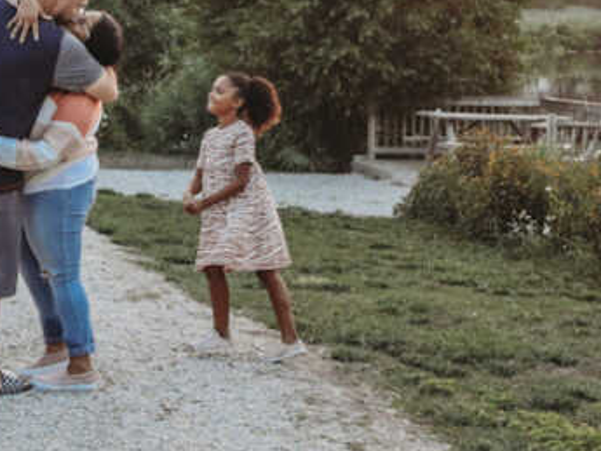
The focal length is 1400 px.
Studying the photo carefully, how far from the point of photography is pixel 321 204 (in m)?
15.1

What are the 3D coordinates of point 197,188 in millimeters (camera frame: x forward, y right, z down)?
(7047, -515, -182)

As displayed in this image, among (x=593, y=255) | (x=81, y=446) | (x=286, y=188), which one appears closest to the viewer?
(x=81, y=446)

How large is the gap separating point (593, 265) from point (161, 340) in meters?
4.15

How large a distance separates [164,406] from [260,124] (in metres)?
1.55

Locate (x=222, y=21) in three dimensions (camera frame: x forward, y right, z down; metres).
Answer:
(19.55, -1.09, -2.85)

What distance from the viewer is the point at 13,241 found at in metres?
5.71

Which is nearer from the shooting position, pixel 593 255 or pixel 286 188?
pixel 593 255

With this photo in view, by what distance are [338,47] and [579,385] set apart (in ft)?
39.6

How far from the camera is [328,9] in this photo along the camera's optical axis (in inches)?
731

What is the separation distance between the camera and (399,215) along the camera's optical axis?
13889 mm

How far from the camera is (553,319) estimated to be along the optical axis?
28.0 feet

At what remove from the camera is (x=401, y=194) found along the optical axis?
16.3 m

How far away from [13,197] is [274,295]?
166 centimetres

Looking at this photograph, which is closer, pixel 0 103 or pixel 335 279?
pixel 0 103

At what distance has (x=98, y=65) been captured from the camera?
222 inches

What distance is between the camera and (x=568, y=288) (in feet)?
32.0

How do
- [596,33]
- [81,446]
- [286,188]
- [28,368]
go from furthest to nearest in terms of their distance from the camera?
[596,33], [286,188], [28,368], [81,446]

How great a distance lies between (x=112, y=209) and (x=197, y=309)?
16.5ft

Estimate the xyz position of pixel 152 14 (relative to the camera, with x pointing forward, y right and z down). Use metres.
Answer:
(24.05, -2.55, -3.65)

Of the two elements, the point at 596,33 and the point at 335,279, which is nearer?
the point at 335,279

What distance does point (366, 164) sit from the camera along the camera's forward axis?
1903 cm

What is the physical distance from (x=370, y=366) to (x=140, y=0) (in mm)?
17622
